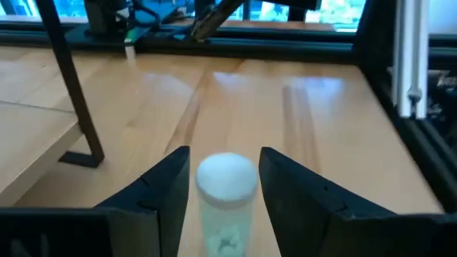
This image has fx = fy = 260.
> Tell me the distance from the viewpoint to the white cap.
Approximately 10.2 centimeters
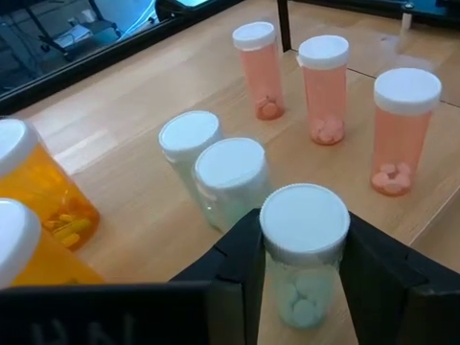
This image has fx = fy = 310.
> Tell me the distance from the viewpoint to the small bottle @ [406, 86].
Approximately 12.8 centimeters
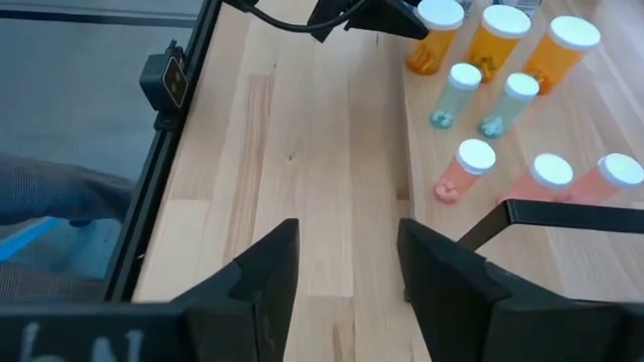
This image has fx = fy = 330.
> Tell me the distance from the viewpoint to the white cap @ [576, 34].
Approximately 30.6 centimeters
